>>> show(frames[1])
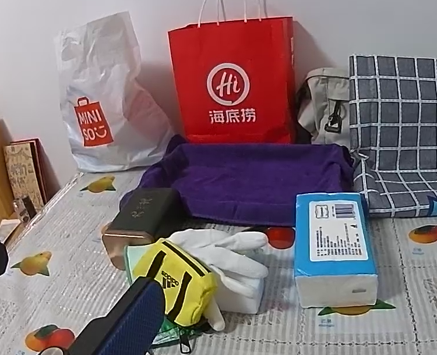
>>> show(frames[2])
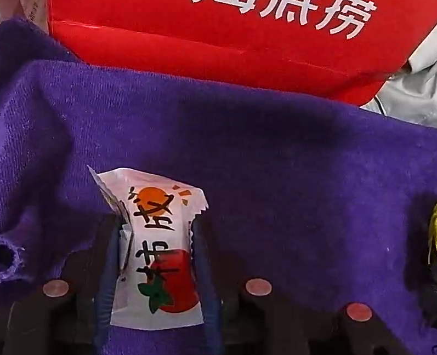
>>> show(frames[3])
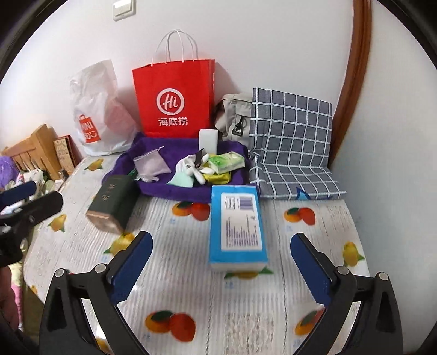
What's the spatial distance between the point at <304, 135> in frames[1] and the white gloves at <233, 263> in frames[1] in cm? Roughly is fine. 42 centimeters
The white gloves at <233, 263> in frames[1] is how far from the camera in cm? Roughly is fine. 40 centimeters
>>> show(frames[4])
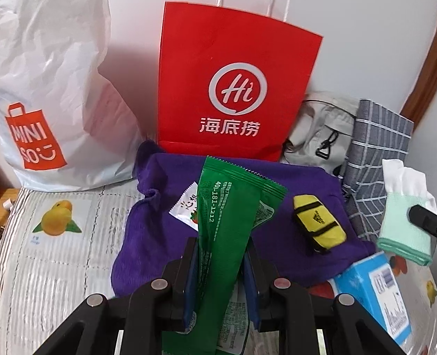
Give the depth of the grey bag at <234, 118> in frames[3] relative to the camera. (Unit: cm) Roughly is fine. 48 centimeters
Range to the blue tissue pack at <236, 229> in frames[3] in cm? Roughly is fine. 26 centimeters
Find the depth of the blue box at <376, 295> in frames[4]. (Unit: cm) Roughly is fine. 20 centimeters
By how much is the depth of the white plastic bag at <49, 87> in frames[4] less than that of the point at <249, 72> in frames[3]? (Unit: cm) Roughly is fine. 31 centimeters
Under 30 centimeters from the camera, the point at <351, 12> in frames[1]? No
